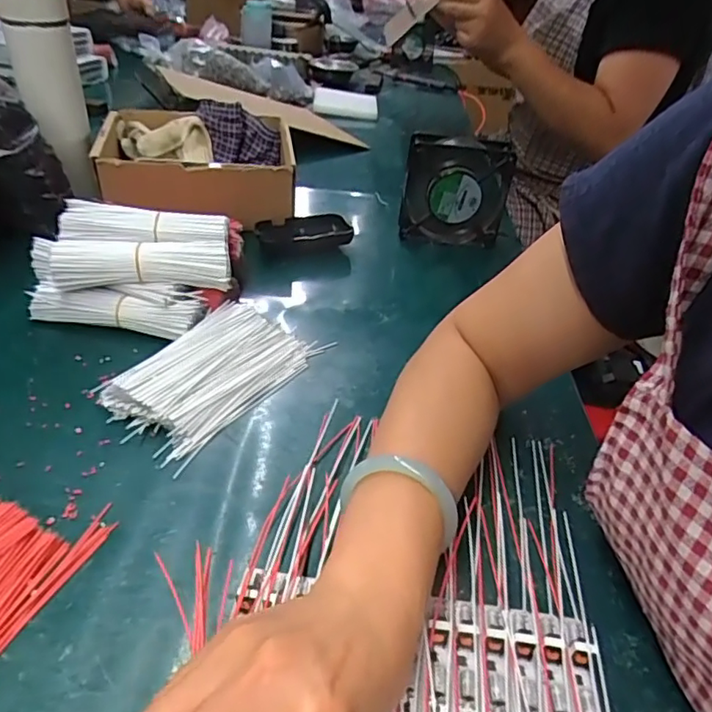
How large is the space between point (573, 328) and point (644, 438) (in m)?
0.095

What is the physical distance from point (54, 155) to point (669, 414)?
0.628 meters

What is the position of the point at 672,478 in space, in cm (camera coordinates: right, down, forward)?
(14.1, 5.4, 25.2)

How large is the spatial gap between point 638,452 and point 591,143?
0.890 metres

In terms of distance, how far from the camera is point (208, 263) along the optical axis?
1.629 feet

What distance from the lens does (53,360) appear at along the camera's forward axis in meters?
0.469

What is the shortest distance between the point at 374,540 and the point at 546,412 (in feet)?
0.756

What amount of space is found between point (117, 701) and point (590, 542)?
284 millimetres

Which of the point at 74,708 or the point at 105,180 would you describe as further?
the point at 105,180

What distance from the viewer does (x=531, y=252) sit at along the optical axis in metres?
0.371

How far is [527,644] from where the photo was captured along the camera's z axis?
0.296 m

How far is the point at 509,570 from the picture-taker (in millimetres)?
342

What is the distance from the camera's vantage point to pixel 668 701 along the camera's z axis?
29.0 centimetres

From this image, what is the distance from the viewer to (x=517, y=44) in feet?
2.773

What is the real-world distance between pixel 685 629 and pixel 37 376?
46.0cm

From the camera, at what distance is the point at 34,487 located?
36.1 cm

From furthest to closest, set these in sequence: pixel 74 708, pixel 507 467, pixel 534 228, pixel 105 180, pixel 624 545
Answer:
pixel 534 228, pixel 105 180, pixel 507 467, pixel 624 545, pixel 74 708

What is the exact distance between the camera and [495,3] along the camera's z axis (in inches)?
32.30

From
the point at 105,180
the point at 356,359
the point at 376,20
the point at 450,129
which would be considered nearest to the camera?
the point at 356,359

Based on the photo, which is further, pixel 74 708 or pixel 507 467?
pixel 507 467

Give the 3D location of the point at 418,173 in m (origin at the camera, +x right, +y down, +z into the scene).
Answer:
(0.071, -0.208, 0.646)

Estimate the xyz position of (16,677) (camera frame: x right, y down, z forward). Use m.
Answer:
(-0.164, 0.155, 0.274)

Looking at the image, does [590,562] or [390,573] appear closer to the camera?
[390,573]
